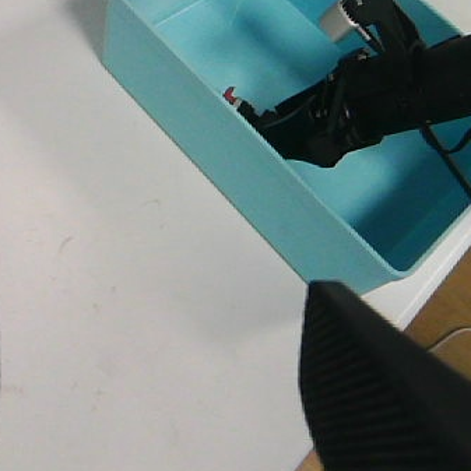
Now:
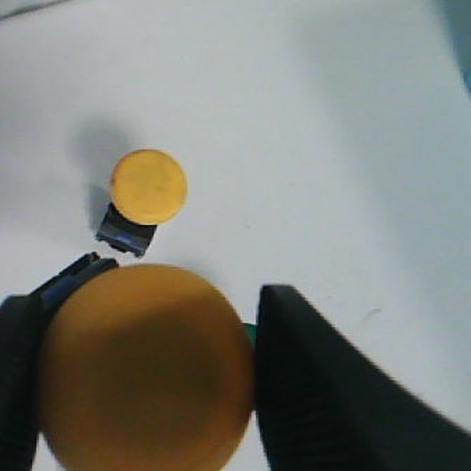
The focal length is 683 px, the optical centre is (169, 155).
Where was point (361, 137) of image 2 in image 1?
[30, 121]
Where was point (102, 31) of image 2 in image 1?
out of view
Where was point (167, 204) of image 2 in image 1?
out of view
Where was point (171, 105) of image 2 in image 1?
out of view
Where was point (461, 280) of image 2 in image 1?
[129, 200]
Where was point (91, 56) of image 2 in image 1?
out of view
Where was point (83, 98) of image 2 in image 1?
out of view
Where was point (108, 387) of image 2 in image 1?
out of view
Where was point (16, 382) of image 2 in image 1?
on the gripper
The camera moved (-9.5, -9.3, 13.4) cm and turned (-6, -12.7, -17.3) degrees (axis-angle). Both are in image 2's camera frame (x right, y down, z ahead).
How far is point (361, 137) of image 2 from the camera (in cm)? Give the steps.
Match in image 1: (30, 121)
Lens distortion: small
With the camera's turn undone = (30, 121) rotated by (6, 12.7, 17.3) degrees = (207, 34)
Disparity in x = 207 - 361 = -154 px
Pixels from centre = 207 - 169 = 38 px
Depth = (focal length * move right - pixels from centre * move ahead) / disparity = (683 * (-9.5) - 38 * 13.4) / (-154) = (-6488.5 - 509.2) / (-154) = -6997.7 / (-154) = 45.4 cm
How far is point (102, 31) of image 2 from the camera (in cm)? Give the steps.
Match in image 1: out of view, so can't triangulate
Depth: about 45.0 cm
